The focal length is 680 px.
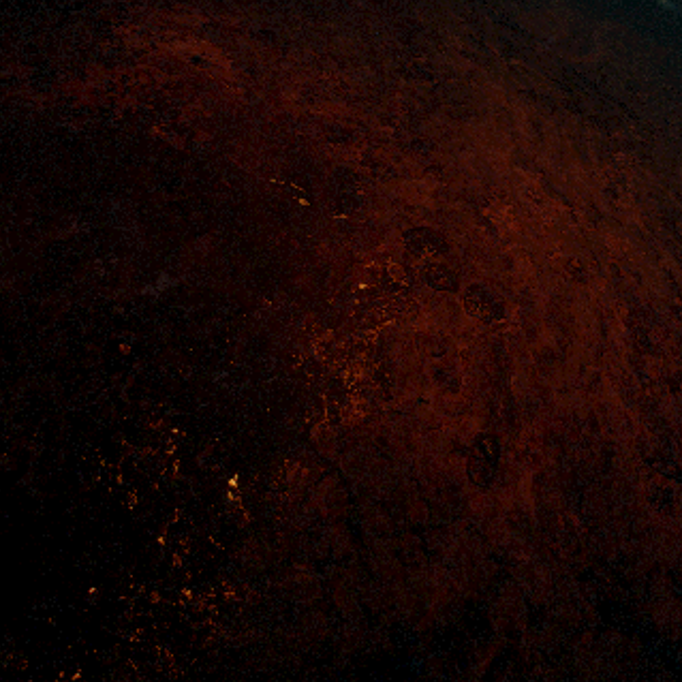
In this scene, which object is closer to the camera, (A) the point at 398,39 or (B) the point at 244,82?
(B) the point at 244,82

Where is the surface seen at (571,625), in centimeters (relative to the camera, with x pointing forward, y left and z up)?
(271, -88, -106)

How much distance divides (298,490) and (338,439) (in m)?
0.23

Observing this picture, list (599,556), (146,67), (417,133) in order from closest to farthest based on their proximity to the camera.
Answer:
(599,556) → (146,67) → (417,133)

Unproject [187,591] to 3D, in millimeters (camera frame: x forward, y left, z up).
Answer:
(2510, 464, -771)

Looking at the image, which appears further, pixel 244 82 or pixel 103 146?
pixel 244 82

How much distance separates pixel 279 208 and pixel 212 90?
0.73m

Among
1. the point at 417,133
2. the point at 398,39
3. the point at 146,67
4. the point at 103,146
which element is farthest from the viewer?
the point at 398,39

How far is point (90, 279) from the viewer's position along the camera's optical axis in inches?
112

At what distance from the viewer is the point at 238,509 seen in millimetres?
2678

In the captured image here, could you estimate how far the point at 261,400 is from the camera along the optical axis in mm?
2835

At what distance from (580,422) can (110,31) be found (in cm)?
292

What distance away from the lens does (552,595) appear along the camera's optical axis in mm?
2701

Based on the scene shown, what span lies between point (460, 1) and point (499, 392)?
339 cm

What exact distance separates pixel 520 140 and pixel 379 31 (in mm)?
1211

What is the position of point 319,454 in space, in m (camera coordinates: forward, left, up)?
(2.79, 0.06, -0.41)

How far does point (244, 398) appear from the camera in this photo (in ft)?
9.29

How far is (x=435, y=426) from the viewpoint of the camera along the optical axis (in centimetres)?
288

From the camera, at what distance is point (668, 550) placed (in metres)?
3.03

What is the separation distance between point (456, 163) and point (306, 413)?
1.78m

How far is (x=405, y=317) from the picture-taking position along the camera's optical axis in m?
3.09

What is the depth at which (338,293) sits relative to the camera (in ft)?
10.2

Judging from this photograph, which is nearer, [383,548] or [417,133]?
[383,548]
